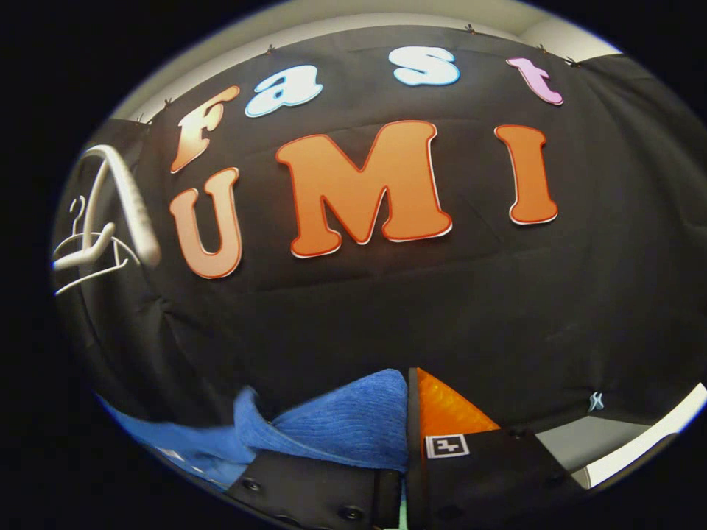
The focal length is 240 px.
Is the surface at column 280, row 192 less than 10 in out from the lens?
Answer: no
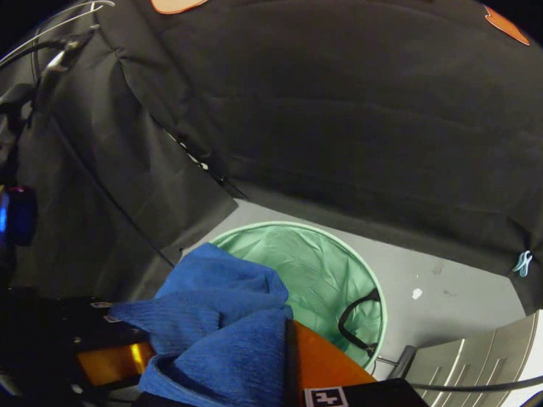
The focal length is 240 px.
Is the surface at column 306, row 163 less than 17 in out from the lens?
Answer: no
